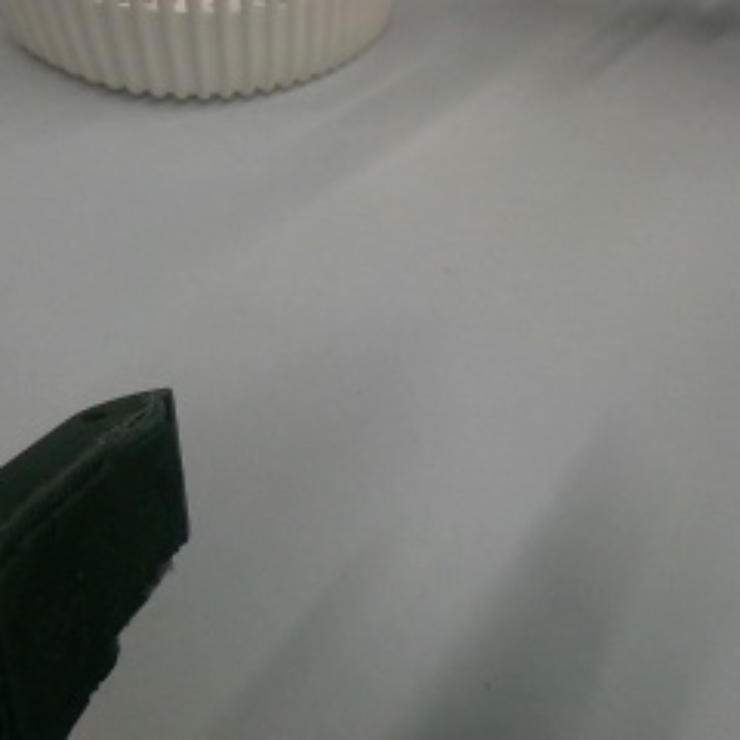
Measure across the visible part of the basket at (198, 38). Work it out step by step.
Physical span ≈ 11.0 cm
Edge pixels: (29, 49), (362, 49)
Apparent span = 362 - 29 = 333 px
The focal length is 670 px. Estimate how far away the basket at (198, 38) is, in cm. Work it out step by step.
Distance = focal length * physical span / apparent span = 670 * 11.0 / 333 = 22.1 cm
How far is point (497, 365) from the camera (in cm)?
17.9
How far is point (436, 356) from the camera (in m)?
0.177
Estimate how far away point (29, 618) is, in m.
0.058
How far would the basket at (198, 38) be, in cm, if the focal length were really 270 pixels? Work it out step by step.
Distance = focal length * physical span / apparent span = 270 * 11.0 / 333 = 8.9 cm
